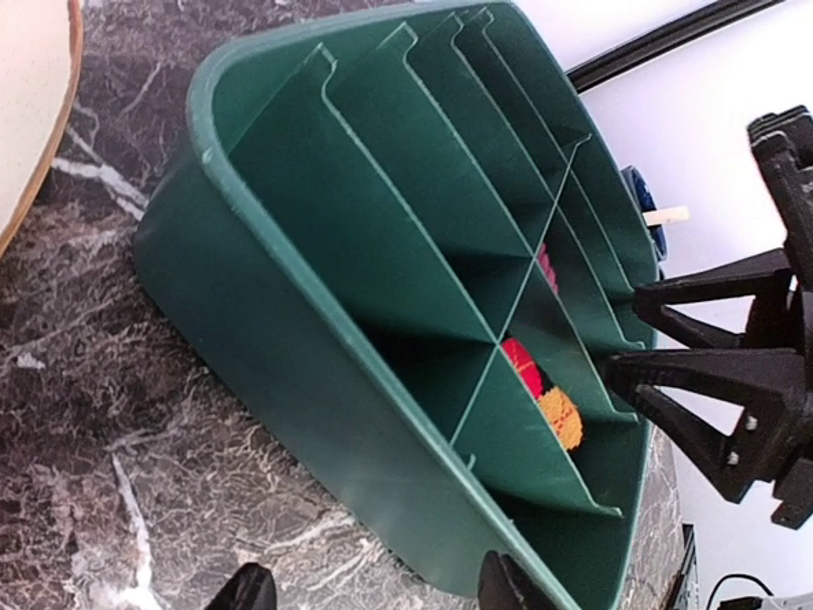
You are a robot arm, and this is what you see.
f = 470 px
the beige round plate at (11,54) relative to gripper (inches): left 4.9 / up 5.0 / forward 3.0
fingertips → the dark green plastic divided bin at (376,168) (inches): 4.4
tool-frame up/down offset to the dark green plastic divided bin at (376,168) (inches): up 2.9
